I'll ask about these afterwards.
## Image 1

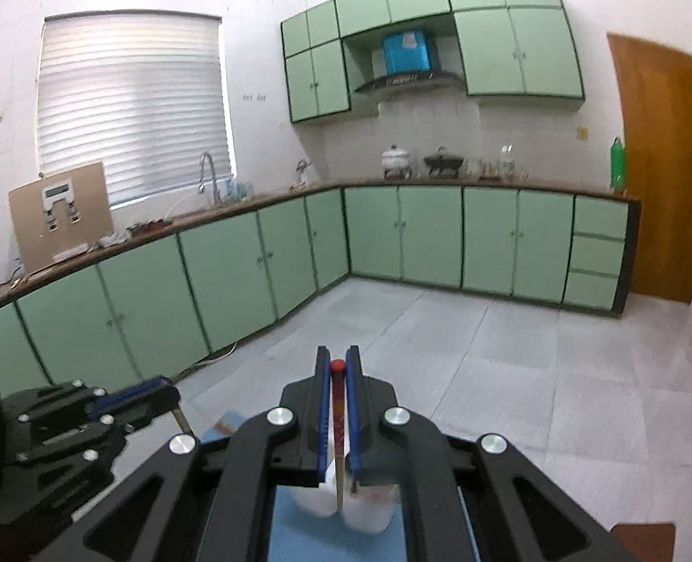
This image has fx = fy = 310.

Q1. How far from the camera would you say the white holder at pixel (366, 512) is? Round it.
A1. 1 foot

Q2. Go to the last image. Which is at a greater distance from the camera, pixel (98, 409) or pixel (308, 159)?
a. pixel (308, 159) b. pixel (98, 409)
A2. a. pixel (308, 159)

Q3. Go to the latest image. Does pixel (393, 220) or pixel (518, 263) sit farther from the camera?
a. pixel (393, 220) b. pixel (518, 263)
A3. a. pixel (393, 220)

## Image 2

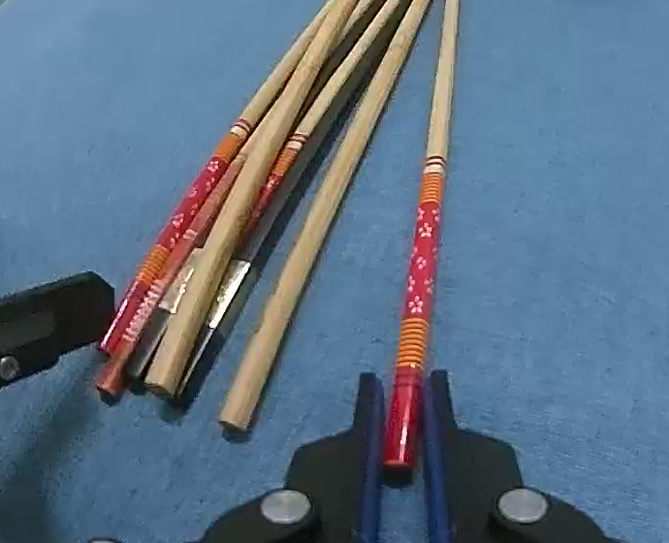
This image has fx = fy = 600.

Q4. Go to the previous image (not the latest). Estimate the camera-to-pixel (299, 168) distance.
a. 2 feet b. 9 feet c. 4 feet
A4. b. 9 feet

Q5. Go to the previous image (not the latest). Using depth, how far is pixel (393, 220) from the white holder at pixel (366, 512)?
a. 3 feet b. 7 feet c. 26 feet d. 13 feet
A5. b. 7 feet

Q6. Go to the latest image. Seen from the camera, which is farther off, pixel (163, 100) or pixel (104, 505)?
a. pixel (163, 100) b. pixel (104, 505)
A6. a. pixel (163, 100)

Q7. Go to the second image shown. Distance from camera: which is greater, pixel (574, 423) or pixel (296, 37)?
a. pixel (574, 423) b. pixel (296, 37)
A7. b. pixel (296, 37)

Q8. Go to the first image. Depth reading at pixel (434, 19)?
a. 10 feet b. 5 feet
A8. b. 5 feet

